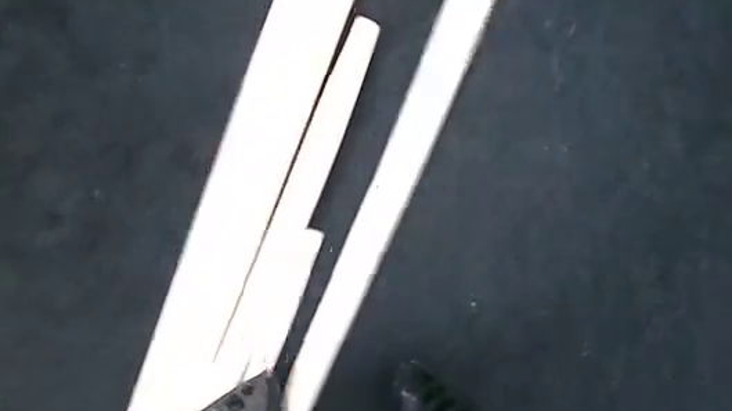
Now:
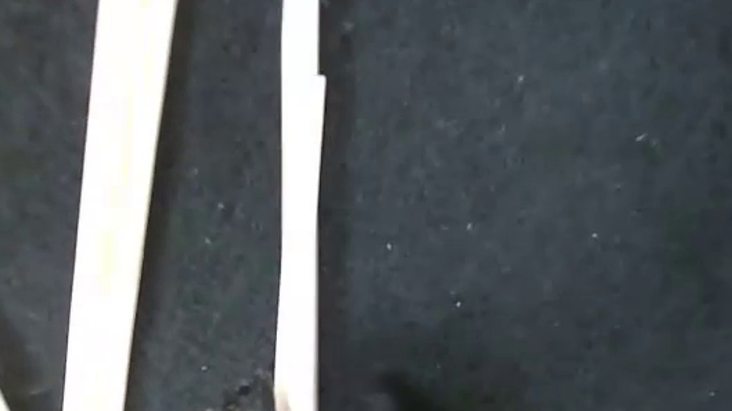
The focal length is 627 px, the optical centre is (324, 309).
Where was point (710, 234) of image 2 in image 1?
out of view
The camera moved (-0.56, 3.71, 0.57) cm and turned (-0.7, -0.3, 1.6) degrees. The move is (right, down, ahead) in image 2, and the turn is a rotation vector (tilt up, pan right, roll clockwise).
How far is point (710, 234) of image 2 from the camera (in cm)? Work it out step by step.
Match in image 1: out of view, so can't triangulate
Depth ≈ 12.6 cm
